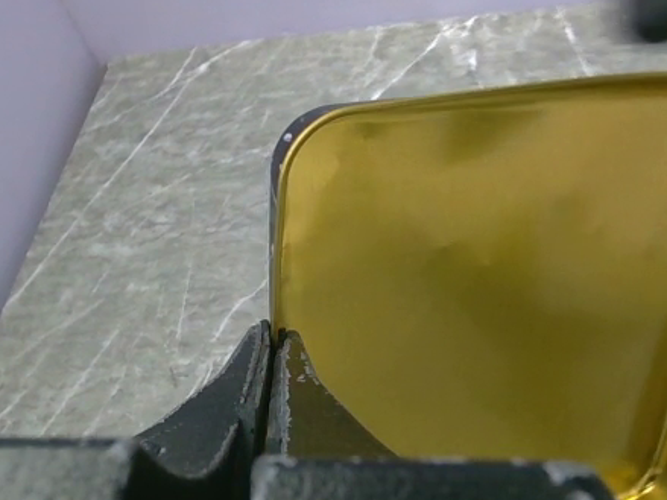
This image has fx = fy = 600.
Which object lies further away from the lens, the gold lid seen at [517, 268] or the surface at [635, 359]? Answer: surface at [635, 359]
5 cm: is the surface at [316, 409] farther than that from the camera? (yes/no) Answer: yes
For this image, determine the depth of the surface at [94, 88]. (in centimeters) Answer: 75.9
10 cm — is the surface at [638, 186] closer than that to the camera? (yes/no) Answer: no
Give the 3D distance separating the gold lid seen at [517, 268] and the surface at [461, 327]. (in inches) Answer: 1.0
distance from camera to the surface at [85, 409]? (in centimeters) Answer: 47.7
